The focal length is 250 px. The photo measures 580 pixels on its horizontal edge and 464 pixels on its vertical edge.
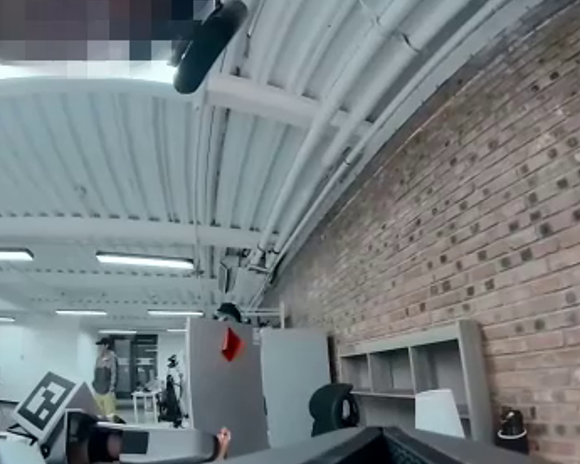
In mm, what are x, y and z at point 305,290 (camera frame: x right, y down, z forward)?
(139, 584, 2610)

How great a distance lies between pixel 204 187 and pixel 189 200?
0.362 meters

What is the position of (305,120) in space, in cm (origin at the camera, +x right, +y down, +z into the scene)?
(7.2, -75.6, 178.2)

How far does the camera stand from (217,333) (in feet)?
4.696

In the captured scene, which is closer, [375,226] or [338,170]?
[375,226]

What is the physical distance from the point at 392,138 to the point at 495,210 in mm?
938

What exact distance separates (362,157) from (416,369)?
1.513 meters

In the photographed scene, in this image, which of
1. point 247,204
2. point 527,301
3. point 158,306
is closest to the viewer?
point 527,301

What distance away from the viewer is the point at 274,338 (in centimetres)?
167.6

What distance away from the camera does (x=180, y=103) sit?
189.1cm

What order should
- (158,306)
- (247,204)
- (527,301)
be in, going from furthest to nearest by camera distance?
(158,306) → (247,204) → (527,301)

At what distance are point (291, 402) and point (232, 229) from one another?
91.78 inches

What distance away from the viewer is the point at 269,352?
1.615 metres

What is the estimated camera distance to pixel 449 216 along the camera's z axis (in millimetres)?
960

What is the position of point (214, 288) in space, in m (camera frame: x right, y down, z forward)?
(-1.319, 0.909, 4.484)

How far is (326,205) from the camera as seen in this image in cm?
235.6

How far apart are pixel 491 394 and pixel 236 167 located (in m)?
2.498

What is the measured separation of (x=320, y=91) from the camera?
177.7cm

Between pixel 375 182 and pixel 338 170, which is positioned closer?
pixel 375 182

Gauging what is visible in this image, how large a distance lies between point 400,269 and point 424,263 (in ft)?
0.567

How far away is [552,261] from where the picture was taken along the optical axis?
496 mm

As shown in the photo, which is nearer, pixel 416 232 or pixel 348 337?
pixel 416 232

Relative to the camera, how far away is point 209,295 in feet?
15.250
